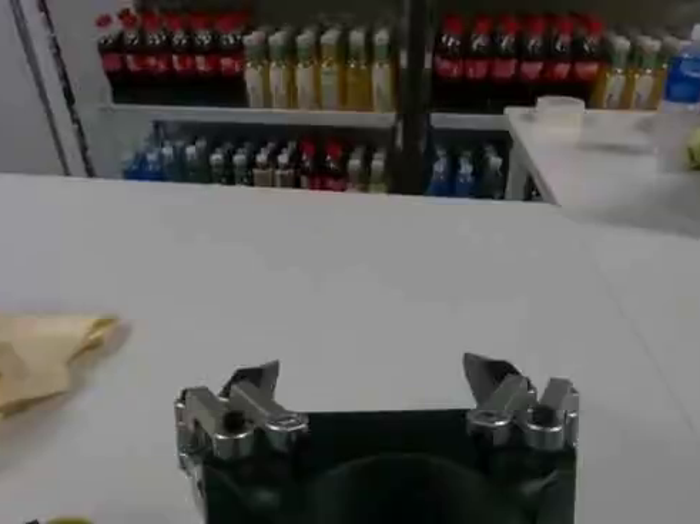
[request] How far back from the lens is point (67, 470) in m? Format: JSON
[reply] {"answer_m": 0.3}
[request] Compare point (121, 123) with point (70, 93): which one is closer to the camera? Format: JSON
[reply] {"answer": "point (70, 93)"}
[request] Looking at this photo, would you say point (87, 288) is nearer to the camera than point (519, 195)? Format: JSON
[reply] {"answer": true}
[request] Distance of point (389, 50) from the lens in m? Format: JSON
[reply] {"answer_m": 1.3}
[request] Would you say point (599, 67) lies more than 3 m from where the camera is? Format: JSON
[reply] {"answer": false}
